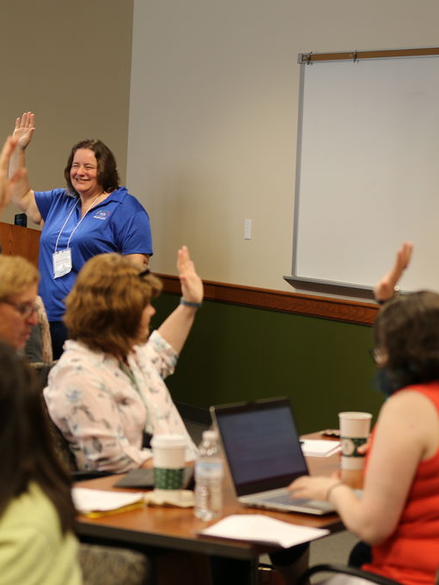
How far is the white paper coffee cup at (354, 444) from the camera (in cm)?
292.6
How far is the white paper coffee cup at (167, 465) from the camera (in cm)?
260.9
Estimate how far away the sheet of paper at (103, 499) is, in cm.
258.6
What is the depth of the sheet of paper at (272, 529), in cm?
241.2
